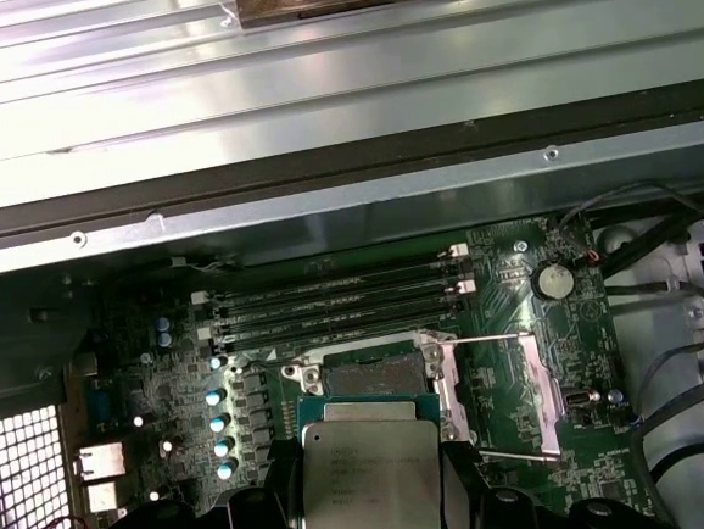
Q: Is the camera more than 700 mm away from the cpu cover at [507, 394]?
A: No
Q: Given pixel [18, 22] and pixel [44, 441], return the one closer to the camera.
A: Pixel [44, 441]
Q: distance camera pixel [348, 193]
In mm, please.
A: 137 mm
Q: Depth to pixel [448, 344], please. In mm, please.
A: 272 mm
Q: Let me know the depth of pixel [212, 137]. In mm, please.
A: 312 mm
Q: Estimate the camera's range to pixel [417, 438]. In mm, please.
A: 149 mm
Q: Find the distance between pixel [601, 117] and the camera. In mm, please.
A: 138 mm
